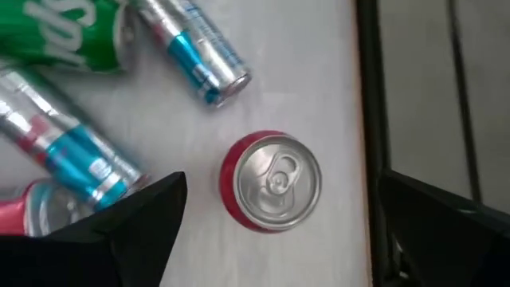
If a person described the green can @ (73,34) as being to the left of the red can @ (269,174) here, did they make an error? Format: JSON -> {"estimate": "no"}
If you average the pixel positions of the blue-and-silver can @ (192,40) and the green can @ (73,34), is the result to the left or right of the blue-and-silver can @ (192,40)? Format: JSON -> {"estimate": "left"}
If I exchange the positions of the blue-and-silver can @ (192,40) and the red can @ (269,174), which way does the blue-and-silver can @ (192,40) travel in this photo, left or right? Format: JSON -> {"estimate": "right"}
